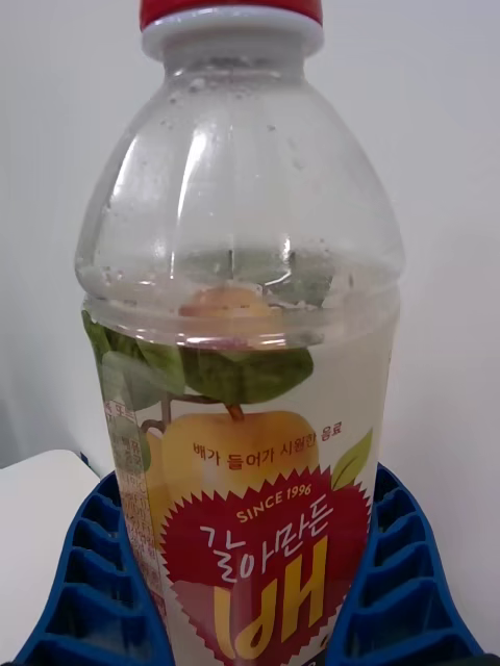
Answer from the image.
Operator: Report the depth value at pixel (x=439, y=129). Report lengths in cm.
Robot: 21.4 centimetres.
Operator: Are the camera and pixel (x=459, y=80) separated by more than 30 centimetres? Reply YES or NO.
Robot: NO.
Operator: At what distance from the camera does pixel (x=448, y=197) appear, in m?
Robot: 0.223 metres.
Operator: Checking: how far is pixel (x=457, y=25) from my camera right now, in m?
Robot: 0.198 metres.
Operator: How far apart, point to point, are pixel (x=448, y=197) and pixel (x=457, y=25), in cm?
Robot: 8.0 centimetres.
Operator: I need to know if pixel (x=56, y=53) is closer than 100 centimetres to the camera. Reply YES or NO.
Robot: YES.
